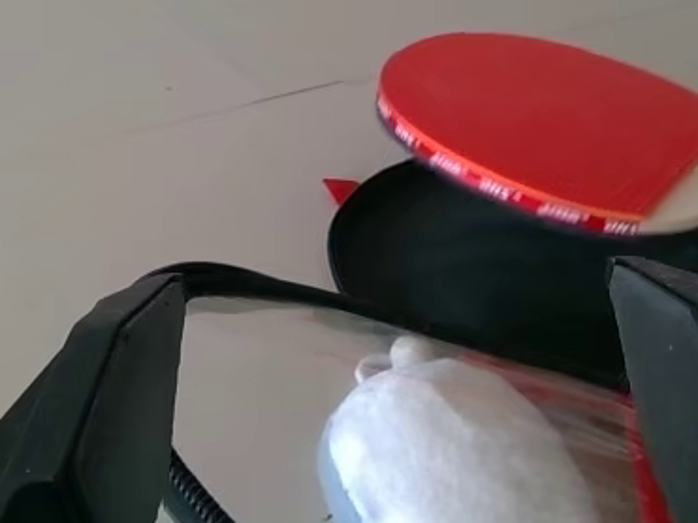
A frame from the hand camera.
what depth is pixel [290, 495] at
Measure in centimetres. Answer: 25.8 centimetres
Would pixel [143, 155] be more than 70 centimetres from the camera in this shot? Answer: no
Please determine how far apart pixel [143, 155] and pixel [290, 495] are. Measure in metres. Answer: 0.254 metres
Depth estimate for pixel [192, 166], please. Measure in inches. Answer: 16.9 inches
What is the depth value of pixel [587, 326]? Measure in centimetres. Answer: 30.8 centimetres
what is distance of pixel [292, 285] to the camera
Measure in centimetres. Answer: 33.3 centimetres
